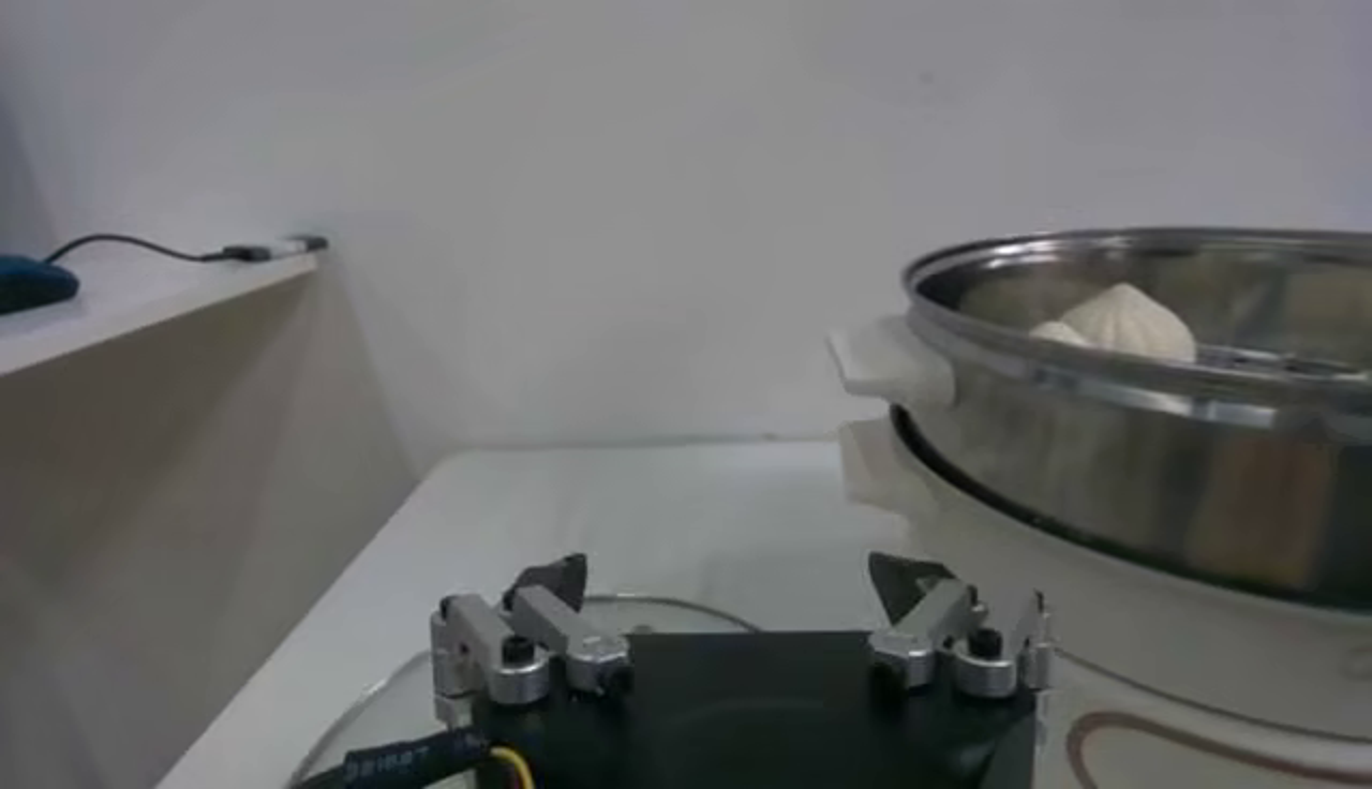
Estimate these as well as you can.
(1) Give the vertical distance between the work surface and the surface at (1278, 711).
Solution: 0.097 m.
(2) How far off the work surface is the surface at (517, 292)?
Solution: 0.160 m.
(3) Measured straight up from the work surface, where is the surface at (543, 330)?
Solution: 0.123 m.
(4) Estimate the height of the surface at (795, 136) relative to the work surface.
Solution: 0.281 m.
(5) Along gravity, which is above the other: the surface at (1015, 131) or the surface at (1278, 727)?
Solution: The surface at (1015, 131).
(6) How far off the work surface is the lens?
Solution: 0.299 m.
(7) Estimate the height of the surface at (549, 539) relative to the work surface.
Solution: 0.000 m.
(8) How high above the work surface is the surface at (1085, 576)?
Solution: 0.131 m.
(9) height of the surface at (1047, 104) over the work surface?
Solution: 0.293 m.
